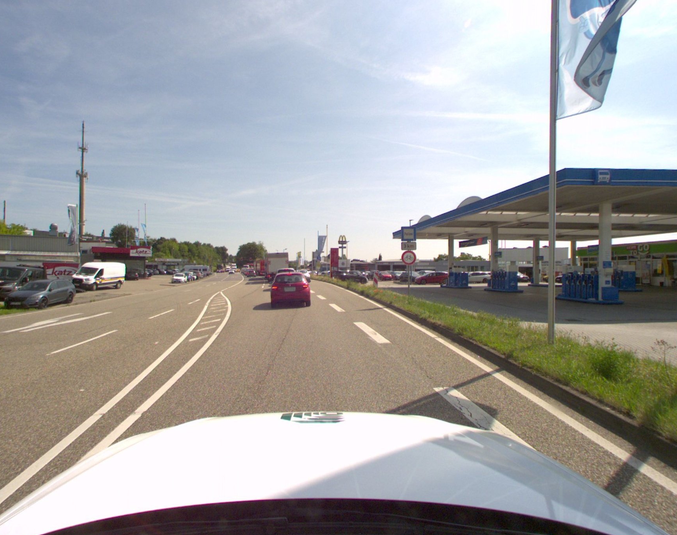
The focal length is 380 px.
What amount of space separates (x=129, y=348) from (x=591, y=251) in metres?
22.3

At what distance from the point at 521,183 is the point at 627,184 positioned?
3822 mm

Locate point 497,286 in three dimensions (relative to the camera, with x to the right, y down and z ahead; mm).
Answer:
(11737, 1394, 29713)

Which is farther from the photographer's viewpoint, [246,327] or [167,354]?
[246,327]

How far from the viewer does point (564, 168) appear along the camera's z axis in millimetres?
16081

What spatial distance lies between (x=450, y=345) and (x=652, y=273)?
3724 cm

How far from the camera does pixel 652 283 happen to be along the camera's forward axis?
115 ft

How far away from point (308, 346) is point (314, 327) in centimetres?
264

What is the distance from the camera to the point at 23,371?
596cm

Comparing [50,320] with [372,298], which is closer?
[50,320]

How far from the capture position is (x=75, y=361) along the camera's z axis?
6.64 m

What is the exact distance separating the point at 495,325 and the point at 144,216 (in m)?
62.3

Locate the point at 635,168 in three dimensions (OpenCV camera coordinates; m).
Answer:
(11.71, -3.90, 16.29)

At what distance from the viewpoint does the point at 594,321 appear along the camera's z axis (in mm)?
13666

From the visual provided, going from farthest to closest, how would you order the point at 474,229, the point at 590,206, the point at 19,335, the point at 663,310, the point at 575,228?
the point at 474,229 > the point at 575,228 > the point at 590,206 > the point at 663,310 > the point at 19,335

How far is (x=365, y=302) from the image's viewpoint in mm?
16534

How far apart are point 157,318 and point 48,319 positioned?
5056 millimetres

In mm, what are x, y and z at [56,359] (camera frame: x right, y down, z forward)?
(-5470, 1751, 6888)

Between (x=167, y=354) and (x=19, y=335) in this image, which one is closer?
(x=167, y=354)

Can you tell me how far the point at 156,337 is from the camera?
9131 millimetres

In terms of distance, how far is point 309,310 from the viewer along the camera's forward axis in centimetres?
1431

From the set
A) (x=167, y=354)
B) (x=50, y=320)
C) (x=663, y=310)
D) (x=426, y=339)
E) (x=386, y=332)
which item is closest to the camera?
(x=167, y=354)

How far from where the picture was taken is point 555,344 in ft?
21.4
